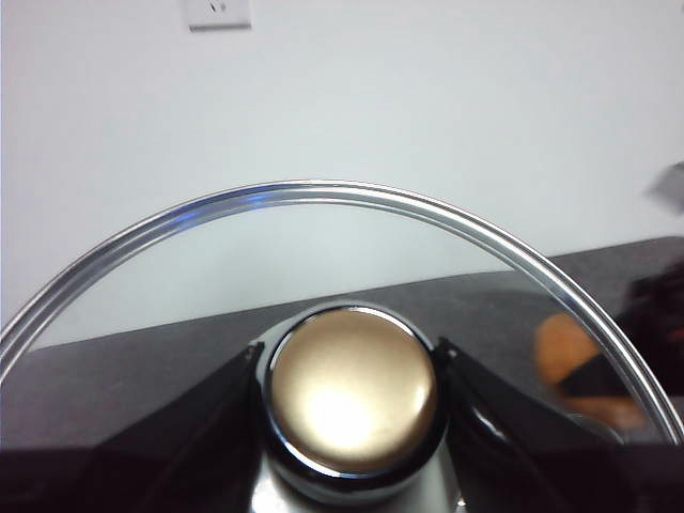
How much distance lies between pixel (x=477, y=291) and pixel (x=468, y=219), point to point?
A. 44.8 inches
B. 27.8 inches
B
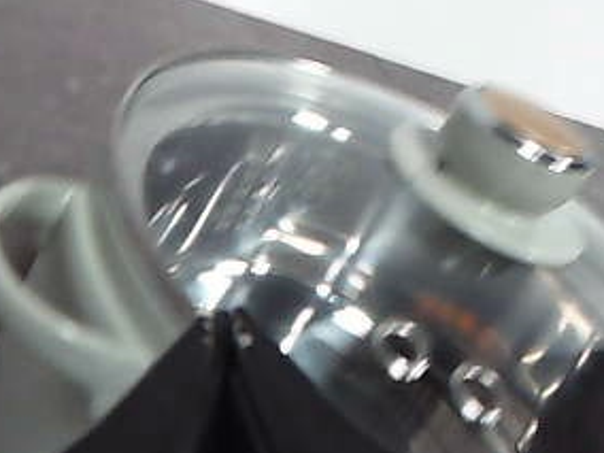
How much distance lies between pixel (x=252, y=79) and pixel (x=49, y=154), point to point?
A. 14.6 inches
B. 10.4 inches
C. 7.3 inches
C
